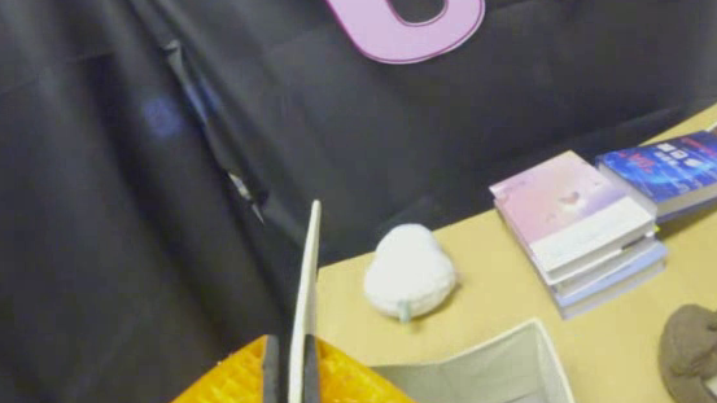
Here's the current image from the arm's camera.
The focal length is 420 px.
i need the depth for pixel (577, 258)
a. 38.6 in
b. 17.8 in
b. 17.8 in
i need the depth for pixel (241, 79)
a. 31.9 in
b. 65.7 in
a. 31.9 in
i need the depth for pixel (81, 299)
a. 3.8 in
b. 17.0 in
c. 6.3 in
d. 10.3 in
b. 17.0 in
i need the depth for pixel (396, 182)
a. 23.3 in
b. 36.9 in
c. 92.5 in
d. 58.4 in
b. 36.9 in
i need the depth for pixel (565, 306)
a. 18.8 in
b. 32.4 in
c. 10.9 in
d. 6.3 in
a. 18.8 in
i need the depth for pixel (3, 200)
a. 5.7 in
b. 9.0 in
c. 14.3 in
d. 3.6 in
c. 14.3 in
